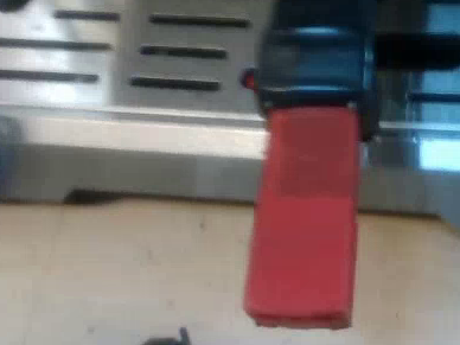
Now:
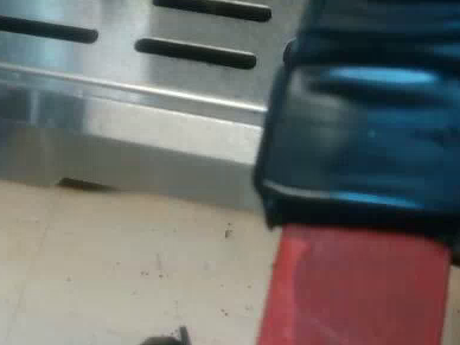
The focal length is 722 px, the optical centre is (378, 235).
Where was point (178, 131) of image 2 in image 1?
[166, 138]
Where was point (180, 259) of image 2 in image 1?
[167, 249]
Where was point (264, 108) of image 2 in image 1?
[229, 116]
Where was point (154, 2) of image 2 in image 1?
[139, 52]
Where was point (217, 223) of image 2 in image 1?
[192, 219]
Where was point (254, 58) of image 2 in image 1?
[218, 84]
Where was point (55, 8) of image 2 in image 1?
[63, 61]
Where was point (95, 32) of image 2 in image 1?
[97, 76]
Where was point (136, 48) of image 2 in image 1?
[129, 83]
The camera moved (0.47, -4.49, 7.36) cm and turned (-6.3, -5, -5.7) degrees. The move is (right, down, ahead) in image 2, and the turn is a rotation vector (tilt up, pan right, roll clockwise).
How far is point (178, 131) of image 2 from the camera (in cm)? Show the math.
In image 1: (166, 138)
Lens distortion: small
Corrected for the turn = (166, 138) rotated by (6.3, 5, 5.7) degrees = (243, 41)
Shift in y = 41 - 131 = -90 px
Pixels from centre = 41 - 235 = -194 px
Depth = (focal length * move down - pixels from centre * move ahead) / shift = (722 * (-4.49) - (-194) * 7.36) / (-90) = (-3241.78 - (-1427.84)) / (-90) = -1813.94 / (-90) = 20.2 cm
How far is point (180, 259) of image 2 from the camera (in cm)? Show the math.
In image 1: (167, 249)
Lens distortion: small
Corrected for the turn = (167, 249) rotated by (6.3, 5, 5.7) degrees = (236, 152)
Shift in y = 152 - 259 = -107 px
Pixels from centre = 152 - 235 = -83 px
Depth = (focal length * move down - pixels from centre * move ahead) / shift = (722 * (-4.49) - (-83) * 7.36) / (-107) = (-3241.78 - (-610.88)) / (-107) = -2630.9 / (-107) = 24.6 cm
